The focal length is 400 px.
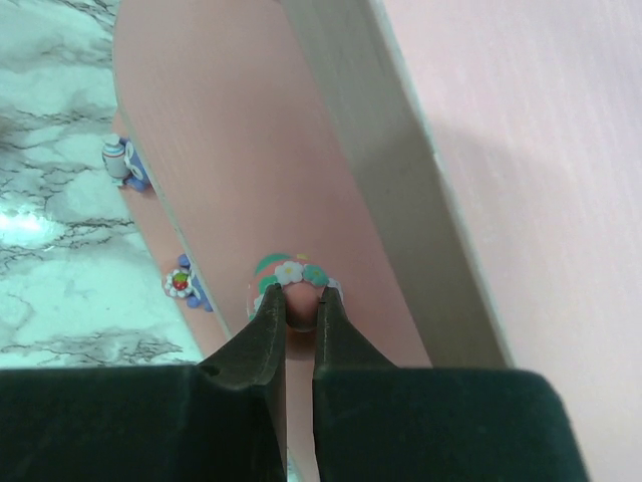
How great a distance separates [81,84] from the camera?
343 mm

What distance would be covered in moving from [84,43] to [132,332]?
261 mm

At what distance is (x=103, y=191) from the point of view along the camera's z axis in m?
0.347

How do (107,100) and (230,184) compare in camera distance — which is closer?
(230,184)

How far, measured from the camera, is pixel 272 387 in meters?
0.069

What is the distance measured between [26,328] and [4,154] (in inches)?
5.61

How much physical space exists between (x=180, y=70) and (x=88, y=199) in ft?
0.675

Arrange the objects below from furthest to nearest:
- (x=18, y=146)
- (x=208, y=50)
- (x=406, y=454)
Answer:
(x=18, y=146), (x=208, y=50), (x=406, y=454)

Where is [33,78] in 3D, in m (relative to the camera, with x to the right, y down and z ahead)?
(-0.244, -0.138, 0.327)

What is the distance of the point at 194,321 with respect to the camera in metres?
0.350

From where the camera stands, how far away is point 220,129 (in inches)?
7.86

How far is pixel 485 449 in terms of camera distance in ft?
0.097

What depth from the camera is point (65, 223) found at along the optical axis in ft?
1.088

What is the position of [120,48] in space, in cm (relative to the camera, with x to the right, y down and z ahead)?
(-9.5, -9.1, 18.2)

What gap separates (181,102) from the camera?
19.2cm

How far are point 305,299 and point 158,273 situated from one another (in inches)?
10.52

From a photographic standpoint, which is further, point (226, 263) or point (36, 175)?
point (36, 175)

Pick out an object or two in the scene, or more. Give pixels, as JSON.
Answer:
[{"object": "flower band", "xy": [292, 271]}]
